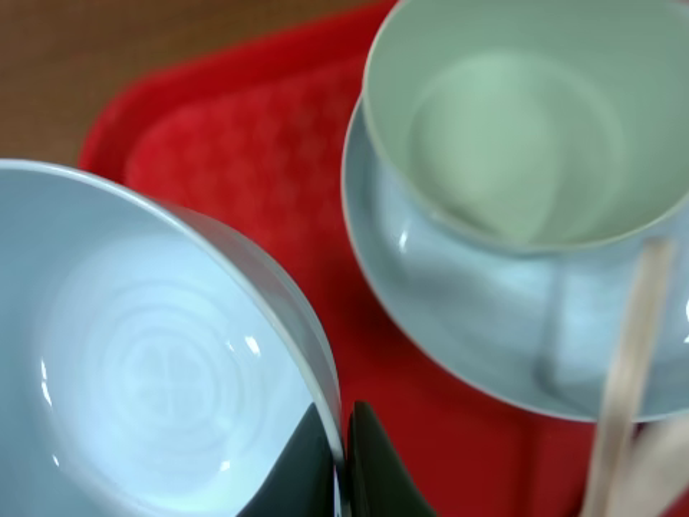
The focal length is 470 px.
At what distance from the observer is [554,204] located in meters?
0.190

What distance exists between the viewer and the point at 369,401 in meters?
0.184

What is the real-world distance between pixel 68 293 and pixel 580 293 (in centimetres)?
17.6

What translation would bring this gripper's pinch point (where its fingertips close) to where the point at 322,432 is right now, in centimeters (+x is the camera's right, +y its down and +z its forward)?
(-0.3, -0.5, -1.8)

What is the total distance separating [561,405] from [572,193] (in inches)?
3.34

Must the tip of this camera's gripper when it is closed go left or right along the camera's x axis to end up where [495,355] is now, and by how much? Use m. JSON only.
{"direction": "right", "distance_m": 0.059}

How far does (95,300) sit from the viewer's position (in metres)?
0.115

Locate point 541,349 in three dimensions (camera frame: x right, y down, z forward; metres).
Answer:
(0.076, 0.035, 0.179)

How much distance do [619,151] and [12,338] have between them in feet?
0.712

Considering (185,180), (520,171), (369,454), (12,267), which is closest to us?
(369,454)

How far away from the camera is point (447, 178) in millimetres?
199

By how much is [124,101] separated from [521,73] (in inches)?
7.19

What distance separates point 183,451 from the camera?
0.117 m

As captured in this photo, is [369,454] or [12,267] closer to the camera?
[369,454]

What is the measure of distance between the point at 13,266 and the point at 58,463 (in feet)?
0.175

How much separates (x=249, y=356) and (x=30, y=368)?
0.192ft

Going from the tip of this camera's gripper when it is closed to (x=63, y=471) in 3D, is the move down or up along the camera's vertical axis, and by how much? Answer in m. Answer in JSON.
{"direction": "down", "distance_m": 0.022}

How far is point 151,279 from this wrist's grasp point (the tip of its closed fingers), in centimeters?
5.6

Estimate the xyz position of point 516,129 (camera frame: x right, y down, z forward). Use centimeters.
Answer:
(7.4, -5.6, 20.2)

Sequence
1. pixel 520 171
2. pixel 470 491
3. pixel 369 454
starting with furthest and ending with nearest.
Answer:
pixel 520 171 > pixel 470 491 > pixel 369 454

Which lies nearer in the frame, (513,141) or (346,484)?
(346,484)

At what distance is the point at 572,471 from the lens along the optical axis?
0.171 metres

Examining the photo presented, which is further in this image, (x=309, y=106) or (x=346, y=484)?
(x=309, y=106)

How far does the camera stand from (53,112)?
238 millimetres

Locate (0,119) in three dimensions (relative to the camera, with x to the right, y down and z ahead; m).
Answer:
(-0.179, -0.072, 0.240)

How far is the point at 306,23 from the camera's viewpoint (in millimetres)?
235

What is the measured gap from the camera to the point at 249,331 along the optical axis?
0.361ft
